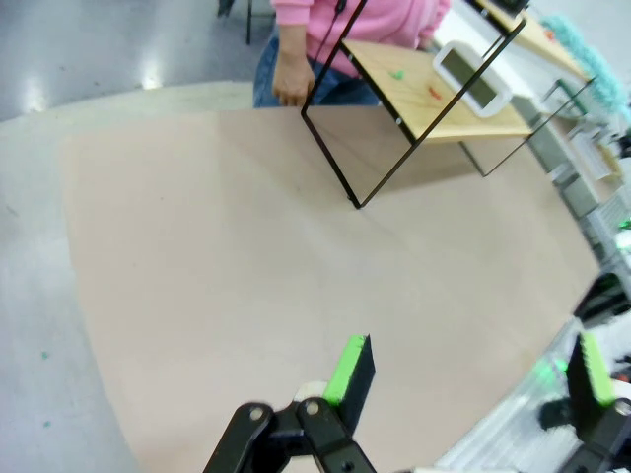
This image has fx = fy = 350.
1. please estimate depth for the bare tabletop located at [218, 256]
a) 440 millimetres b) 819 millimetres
a)
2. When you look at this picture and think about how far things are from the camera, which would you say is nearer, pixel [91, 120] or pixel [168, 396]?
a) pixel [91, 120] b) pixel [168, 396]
b)
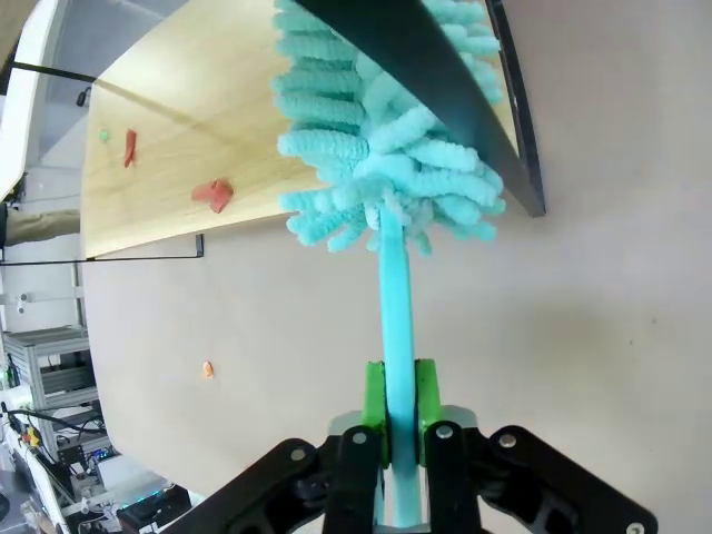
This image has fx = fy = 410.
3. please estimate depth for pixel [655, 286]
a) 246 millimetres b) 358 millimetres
a)
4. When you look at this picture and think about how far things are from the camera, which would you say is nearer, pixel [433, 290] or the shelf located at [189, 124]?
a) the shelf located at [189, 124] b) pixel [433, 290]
a)
